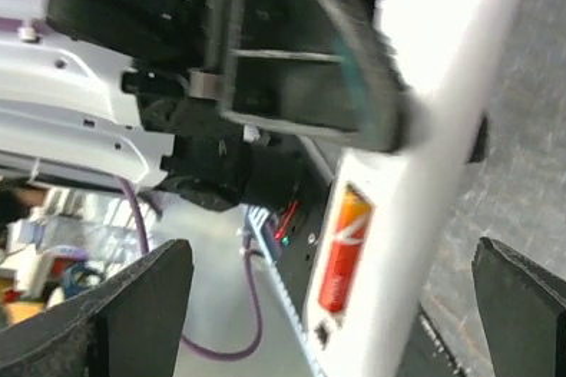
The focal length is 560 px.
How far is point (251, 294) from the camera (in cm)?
59.6
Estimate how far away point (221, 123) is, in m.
0.350
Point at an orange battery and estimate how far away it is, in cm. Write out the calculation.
Position in the image: (344, 245)
Edge pixels: (327, 312), (359, 196)
Size in pixels = √((359 - 327)² + (312 - 196)²) = 120 px
Actual size ≈ 3.9 cm
Depth = focal length × actual size / size in pixels = 560 × 3.9 / 120 = 18.2 cm
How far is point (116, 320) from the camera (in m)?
0.098
